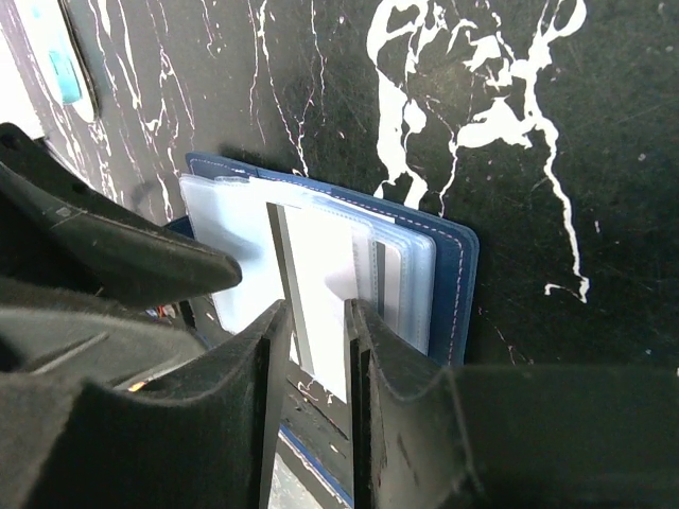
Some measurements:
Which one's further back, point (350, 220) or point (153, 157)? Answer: point (153, 157)
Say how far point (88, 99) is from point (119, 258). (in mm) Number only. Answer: 204
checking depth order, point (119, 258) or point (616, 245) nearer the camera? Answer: point (616, 245)
